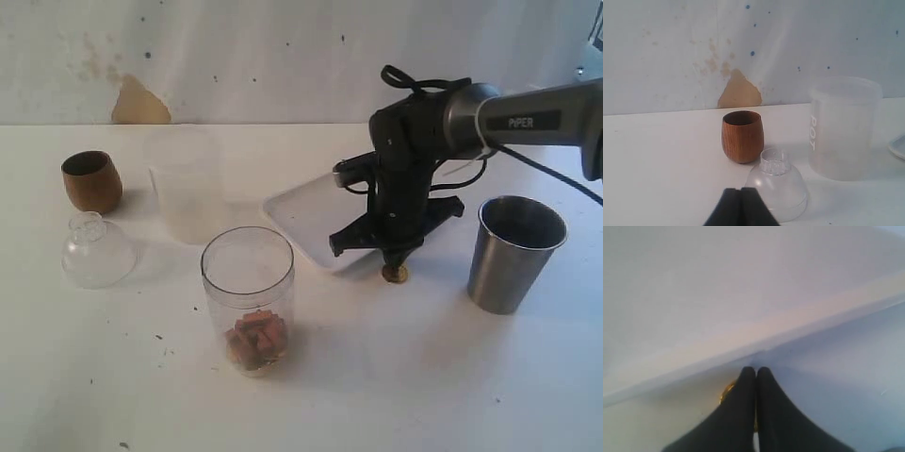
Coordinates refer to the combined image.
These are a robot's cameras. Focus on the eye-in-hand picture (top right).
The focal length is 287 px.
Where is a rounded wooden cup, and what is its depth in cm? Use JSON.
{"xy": [743, 136], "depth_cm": 47.2}
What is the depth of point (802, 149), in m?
0.54
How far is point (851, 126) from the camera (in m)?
0.41
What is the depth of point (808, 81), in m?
0.74
